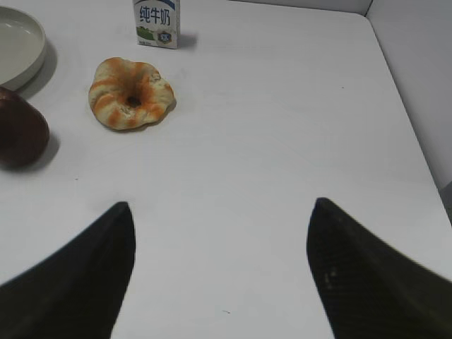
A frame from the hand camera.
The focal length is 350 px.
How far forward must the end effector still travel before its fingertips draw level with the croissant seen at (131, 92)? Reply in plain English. The approach-axis offset between the TCP and the croissant seen at (131, 92) is 0.317 m.
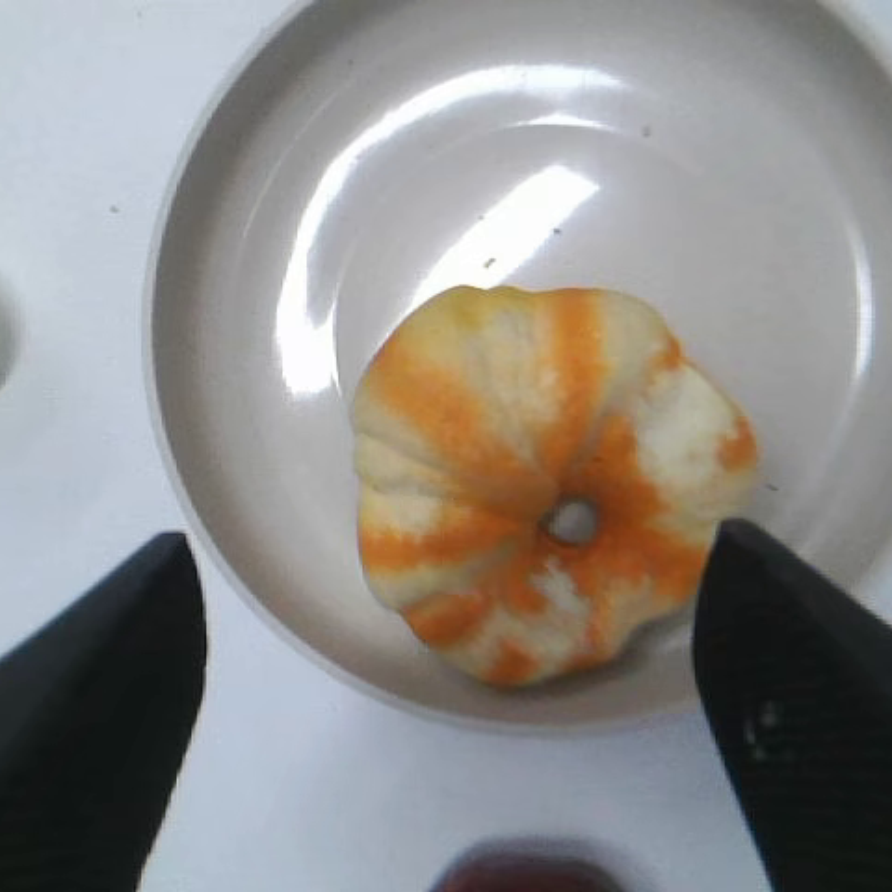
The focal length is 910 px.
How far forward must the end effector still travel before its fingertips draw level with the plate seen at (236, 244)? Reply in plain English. The approach-axis offset between the TCP and the plate seen at (236, 244) is 0.180 m.
